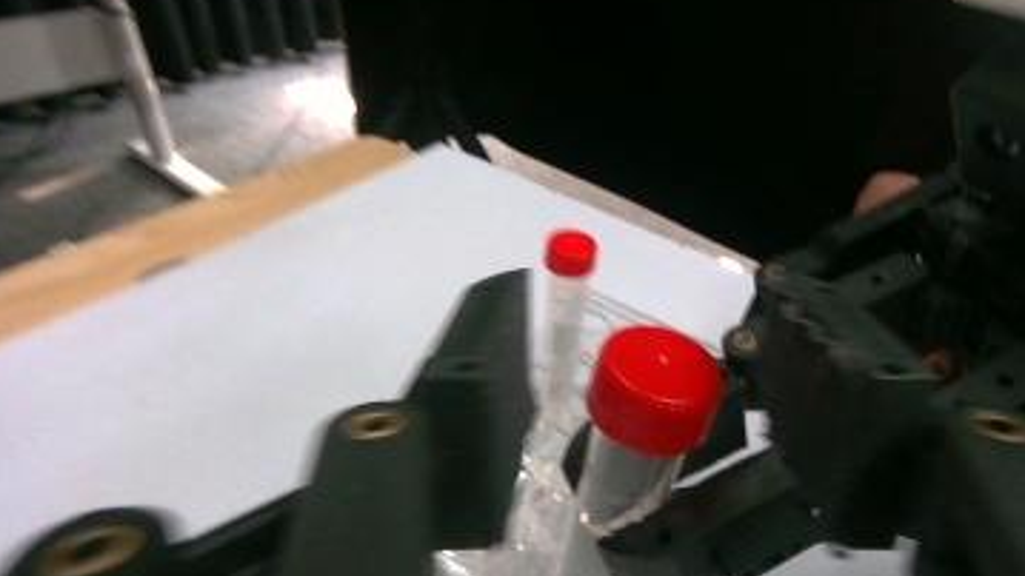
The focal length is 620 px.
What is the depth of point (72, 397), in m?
0.314
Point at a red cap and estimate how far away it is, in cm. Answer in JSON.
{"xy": [655, 380], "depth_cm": 9.7}
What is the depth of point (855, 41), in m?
0.921
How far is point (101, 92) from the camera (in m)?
1.819
